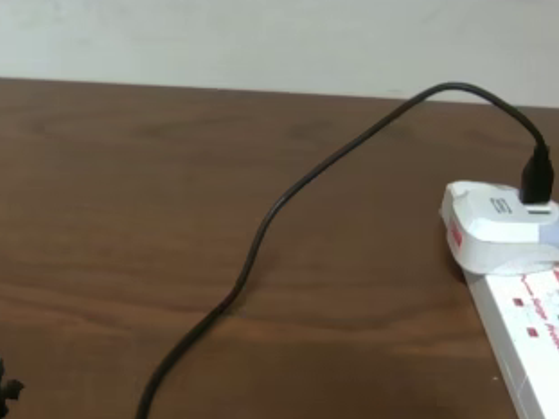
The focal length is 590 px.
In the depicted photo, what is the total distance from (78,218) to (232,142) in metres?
0.156

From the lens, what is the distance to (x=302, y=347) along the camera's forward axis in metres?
0.319

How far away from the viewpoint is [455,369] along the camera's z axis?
1.023 feet

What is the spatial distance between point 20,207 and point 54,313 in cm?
11.6

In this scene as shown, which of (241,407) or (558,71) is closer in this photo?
(241,407)

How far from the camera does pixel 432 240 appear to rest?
40.3cm

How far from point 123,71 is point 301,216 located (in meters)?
0.299

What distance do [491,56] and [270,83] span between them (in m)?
0.224

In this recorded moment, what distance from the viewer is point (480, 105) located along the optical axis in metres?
0.600

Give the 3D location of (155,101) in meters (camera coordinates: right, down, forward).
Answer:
(-0.122, -0.106, 0.568)

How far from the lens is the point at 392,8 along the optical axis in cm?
55.4

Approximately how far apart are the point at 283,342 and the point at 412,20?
373mm

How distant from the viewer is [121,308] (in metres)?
0.336

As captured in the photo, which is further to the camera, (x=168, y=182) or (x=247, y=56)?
(x=247, y=56)

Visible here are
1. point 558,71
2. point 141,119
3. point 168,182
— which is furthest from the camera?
point 558,71

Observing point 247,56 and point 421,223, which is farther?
point 247,56

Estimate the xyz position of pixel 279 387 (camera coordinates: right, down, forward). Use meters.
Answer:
(0.000, 0.089, 0.297)

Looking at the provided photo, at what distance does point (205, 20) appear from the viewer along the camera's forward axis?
0.571 m

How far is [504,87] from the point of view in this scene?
593 millimetres

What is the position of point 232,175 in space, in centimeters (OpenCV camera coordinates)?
(-3.7, -2.7, 46.0)

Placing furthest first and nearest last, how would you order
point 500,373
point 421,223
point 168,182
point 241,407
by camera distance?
point 168,182 → point 421,223 → point 500,373 → point 241,407

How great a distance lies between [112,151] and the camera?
48.2cm

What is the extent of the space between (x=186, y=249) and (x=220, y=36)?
11.02 inches
